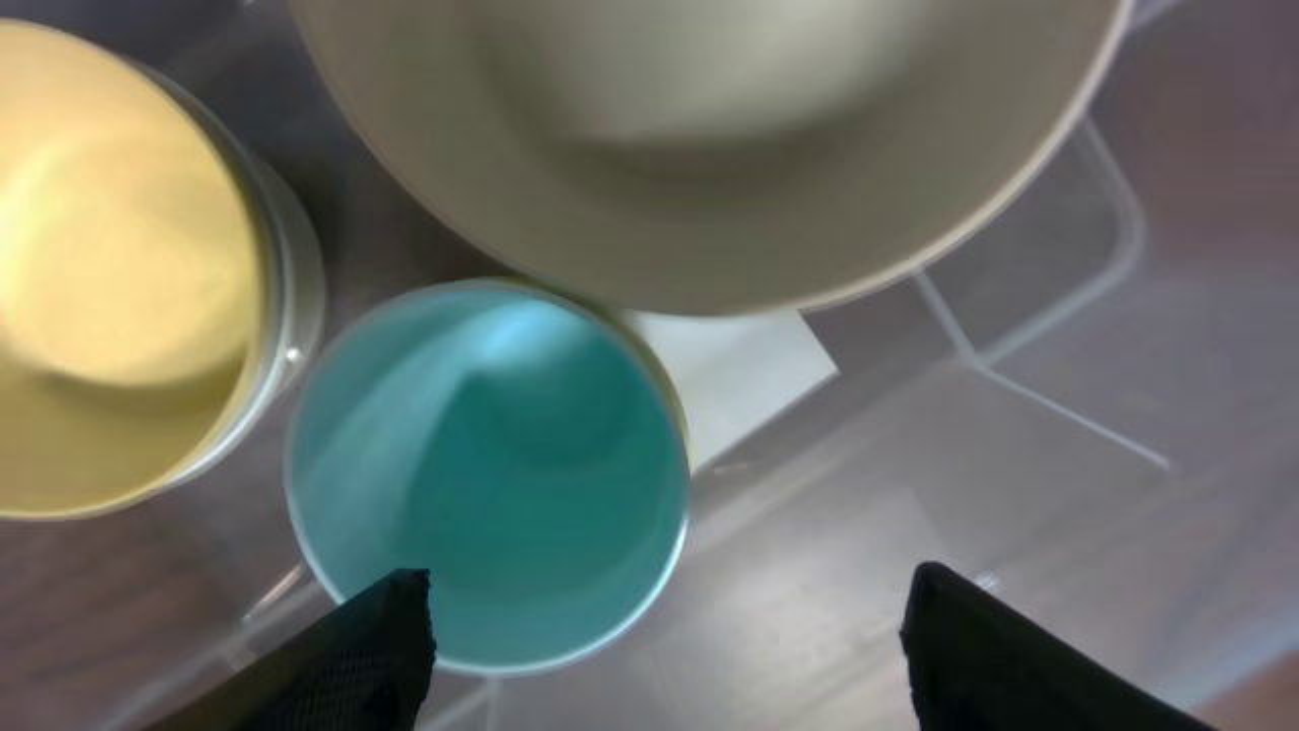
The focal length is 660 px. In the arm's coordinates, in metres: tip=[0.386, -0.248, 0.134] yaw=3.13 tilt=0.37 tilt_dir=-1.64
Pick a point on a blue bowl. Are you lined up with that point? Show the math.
Blue bowl: at (553, 480)
Going straight down, the gripper lands at: (643, 449)
Error right in the image ~ -0.027 m
Error up in the image ~ -0.009 m
Image right, in the arm's axes = (cos(yaw), sin(yaw)) = (cos(3.13), sin(3.13)) = (-1.000, 0.012)
Image up, in the arm's axes = (-sin(yaw), cos(yaw)) = (-0.012, -1.000)
Move = error right * image right + error up * image up = -0.027 * (-1.000, 0.012) + (-0.009) * (-0.012, -1.000) = (0.027, 0.009) m
Target = tip + move = (0.386, -0.248) + (0.027, 0.009) = (0.413, -0.239) m
Length of the move = sqrt(0.027**2 + 0.009**2) = 0.028 m
Lined up (within 0.02 m)? 0.028 >= 0.02, so no
